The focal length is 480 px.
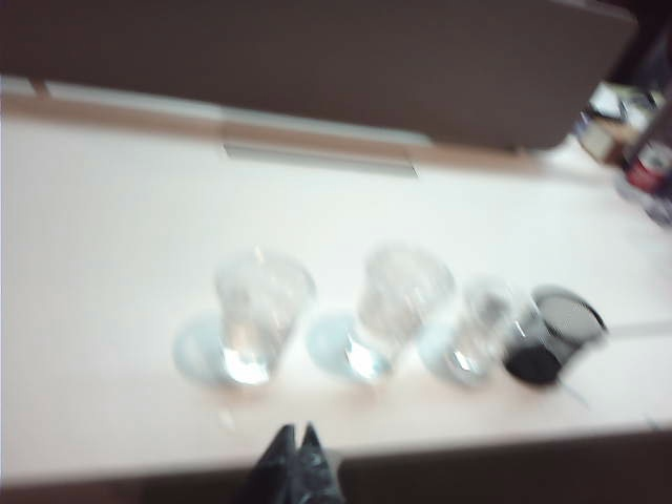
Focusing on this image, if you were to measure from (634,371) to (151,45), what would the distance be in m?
0.917

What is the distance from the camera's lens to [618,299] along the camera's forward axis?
0.802 m

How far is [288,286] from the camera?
1.514 ft

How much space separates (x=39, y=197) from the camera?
647 millimetres

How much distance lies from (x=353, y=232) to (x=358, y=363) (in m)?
0.269

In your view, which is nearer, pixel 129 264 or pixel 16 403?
pixel 16 403

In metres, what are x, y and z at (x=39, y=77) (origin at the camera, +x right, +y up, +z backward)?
(-0.530, 0.306, -0.828)

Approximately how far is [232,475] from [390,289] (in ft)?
0.751

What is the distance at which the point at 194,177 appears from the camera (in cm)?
76.9

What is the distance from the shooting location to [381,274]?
474 millimetres

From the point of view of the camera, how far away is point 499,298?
0.556 meters

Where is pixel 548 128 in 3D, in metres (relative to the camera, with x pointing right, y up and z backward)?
(0.471, 0.288, -1.108)

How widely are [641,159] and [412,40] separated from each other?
0.619 metres

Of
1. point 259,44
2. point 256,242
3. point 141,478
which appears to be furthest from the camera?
point 259,44

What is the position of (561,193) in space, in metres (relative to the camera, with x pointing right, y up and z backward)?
(0.477, 0.131, -1.055)

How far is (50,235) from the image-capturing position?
23.68 inches

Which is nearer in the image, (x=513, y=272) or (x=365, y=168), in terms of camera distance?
(x=513, y=272)

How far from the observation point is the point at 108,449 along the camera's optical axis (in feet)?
1.399

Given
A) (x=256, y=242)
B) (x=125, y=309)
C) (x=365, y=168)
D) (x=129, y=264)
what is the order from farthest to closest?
(x=365, y=168), (x=256, y=242), (x=129, y=264), (x=125, y=309)

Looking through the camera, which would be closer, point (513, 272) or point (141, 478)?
point (141, 478)

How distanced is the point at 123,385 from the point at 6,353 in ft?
0.386

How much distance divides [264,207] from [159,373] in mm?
332

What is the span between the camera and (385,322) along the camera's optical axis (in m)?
0.482
